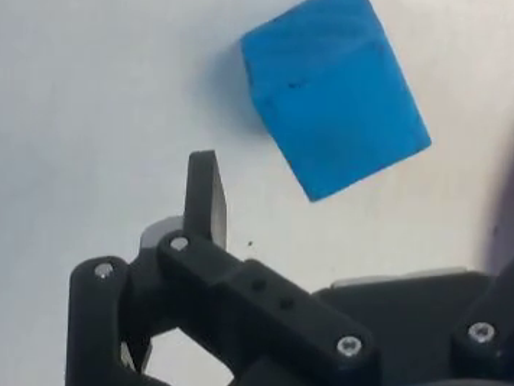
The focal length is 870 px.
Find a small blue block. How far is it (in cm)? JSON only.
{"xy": [334, 101], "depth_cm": 29.6}
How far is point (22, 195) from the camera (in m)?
0.374
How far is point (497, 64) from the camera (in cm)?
35.3
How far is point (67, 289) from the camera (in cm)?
40.9
